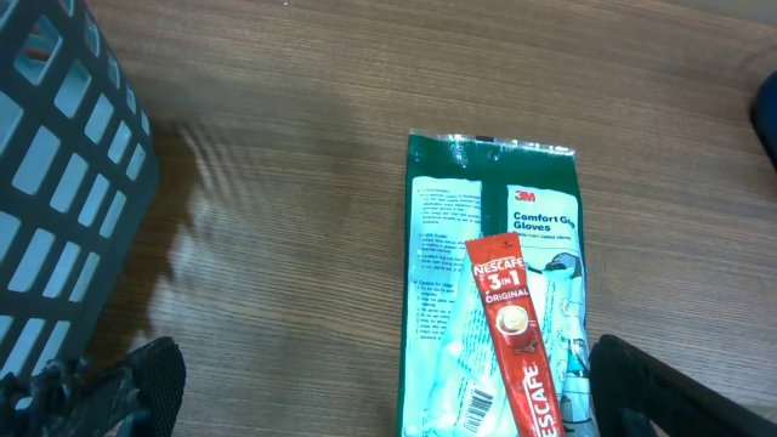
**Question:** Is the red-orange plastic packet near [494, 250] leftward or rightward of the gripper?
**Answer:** Right!

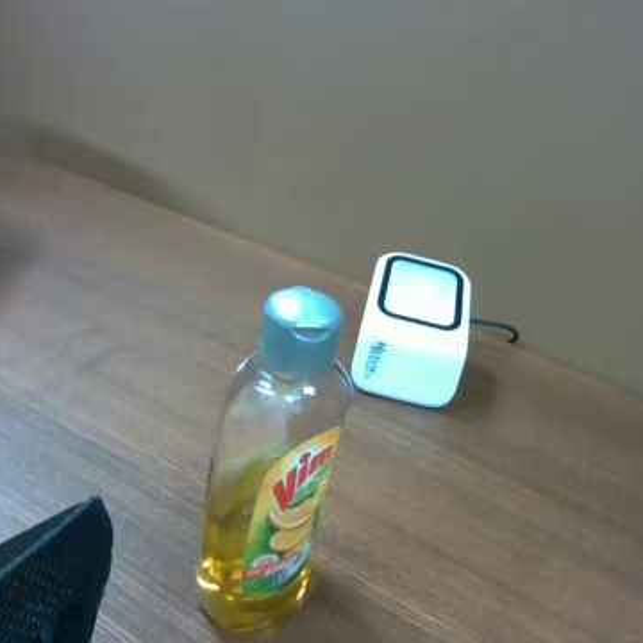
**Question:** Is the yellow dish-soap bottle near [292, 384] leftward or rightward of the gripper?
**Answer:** Left!

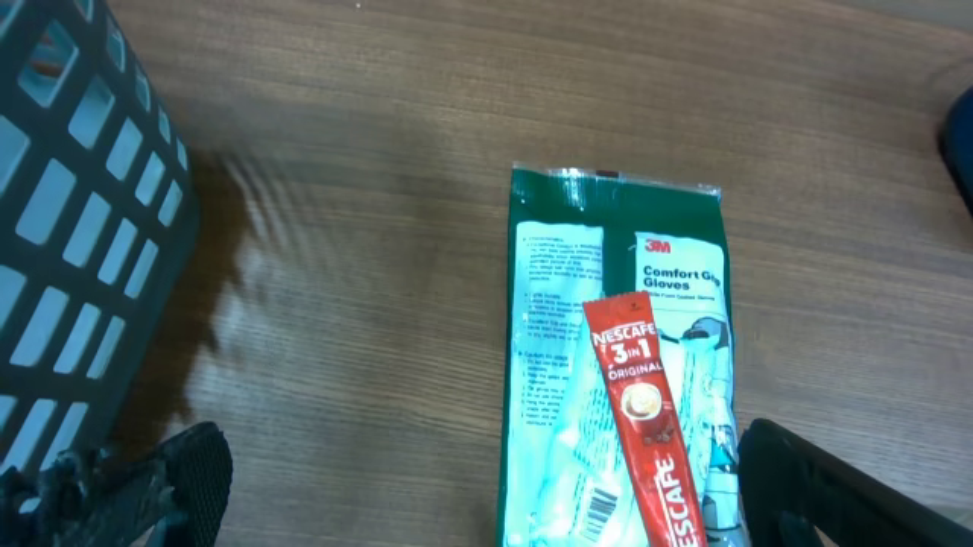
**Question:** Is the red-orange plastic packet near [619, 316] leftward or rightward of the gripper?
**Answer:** Right!

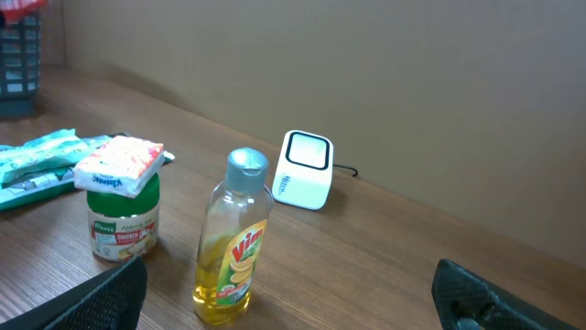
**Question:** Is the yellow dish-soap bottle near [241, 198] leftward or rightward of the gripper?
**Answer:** Left!

